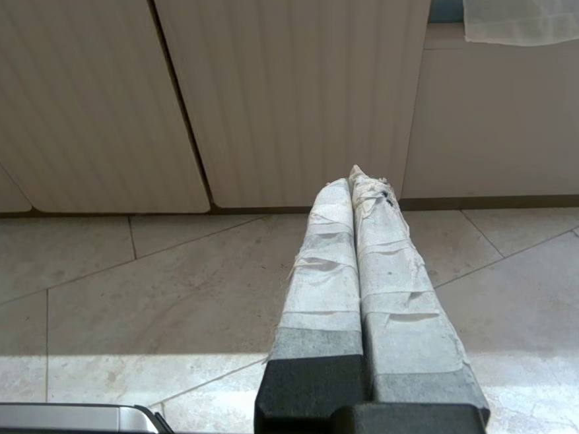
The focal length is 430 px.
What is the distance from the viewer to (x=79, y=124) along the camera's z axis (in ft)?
2.656

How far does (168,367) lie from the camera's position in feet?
2.521

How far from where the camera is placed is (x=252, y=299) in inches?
33.20

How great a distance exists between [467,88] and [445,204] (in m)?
0.304

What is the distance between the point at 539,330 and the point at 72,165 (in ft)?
3.157

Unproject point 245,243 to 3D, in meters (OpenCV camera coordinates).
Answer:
(-0.094, 0.059, 0.944)

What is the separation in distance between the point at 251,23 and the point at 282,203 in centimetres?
39.8

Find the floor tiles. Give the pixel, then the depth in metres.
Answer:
[90, 283], 0.912 metres

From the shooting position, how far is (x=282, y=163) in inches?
33.64

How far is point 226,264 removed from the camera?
2.982 feet

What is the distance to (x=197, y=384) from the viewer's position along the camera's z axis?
740mm

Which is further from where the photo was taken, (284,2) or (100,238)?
(100,238)

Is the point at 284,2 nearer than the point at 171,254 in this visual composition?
Yes

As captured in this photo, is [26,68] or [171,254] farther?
[171,254]

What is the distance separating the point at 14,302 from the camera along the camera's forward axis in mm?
898

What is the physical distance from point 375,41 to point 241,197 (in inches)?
17.12

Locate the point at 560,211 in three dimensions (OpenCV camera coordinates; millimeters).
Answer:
(615, -13, 915)

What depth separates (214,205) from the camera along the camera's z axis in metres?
1.007
